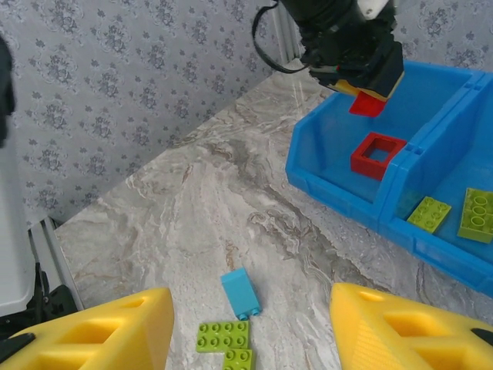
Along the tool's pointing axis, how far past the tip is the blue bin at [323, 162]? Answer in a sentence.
Measured along the approach axis, the fingertips are short of the blue bin at [323, 162] by 0.378 m.
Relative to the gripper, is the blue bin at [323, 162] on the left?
no
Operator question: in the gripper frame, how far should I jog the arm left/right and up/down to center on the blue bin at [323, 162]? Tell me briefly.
Go 0.122 m right and 0.099 m down.
